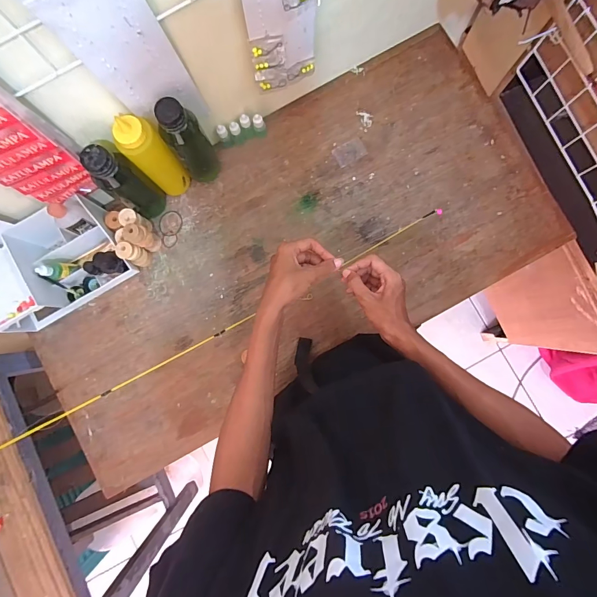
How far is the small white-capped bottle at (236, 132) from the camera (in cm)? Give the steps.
Opposite edges: (232, 121), (239, 144)
Actual size ≈ 4.5 cm
Size in the image = √((239 - 232)² + (144 - 121)²) = 24 px
Focal length ≈ 360 px
Depth = focal length · actual size / size in the image = 360 · 4.5 / 24 = 67.5 cm
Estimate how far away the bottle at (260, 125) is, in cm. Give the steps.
Opposite edges: (256, 113), (261, 135)
Actual size ≈ 4.2 cm
Size in the image = √((261 - 256)² + (135 - 113)²) = 23 px
Depth = focal length · actual size / size in the image = 360 · 4.2 / 23 = 65.7 cm
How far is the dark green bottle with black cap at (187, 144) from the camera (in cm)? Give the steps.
Opposite edges: (160, 98), (212, 181)
Actual size ≈ 16.4 cm
Size in the image = √((212 - 160)² + (181 - 98)²) = 98 px
Depth = focal length · actual size / size in the image = 360 · 16.4 / 98 = 60.2 cm
